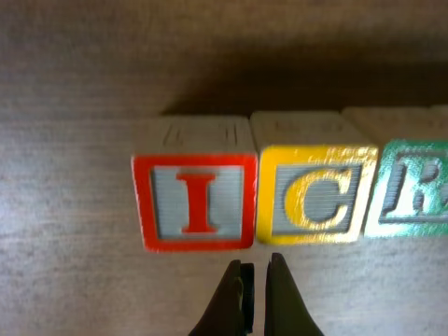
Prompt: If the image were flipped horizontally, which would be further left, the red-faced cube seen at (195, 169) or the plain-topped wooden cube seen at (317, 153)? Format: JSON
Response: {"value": "the plain-topped wooden cube"}

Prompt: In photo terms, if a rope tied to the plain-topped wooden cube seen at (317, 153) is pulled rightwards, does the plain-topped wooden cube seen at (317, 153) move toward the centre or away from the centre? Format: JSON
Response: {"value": "away from the centre"}

